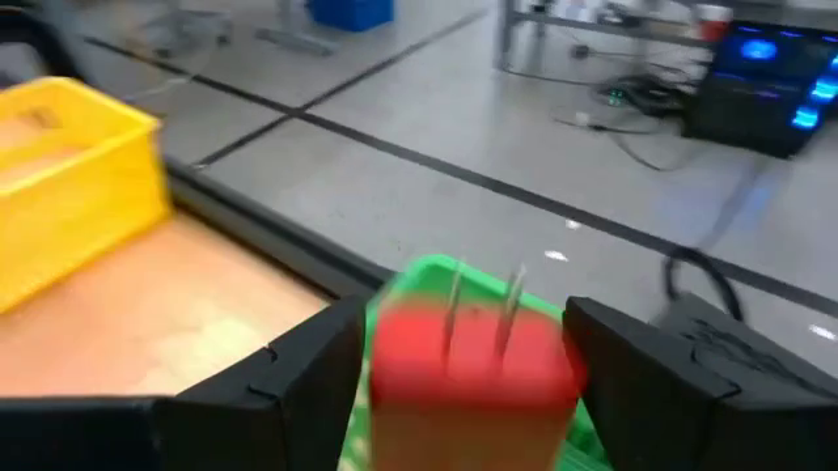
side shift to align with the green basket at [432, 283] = Left 0.7 centimeters.
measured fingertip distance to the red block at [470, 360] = 2.3 centimeters.
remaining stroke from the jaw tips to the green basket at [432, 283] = 2.4 centimeters.
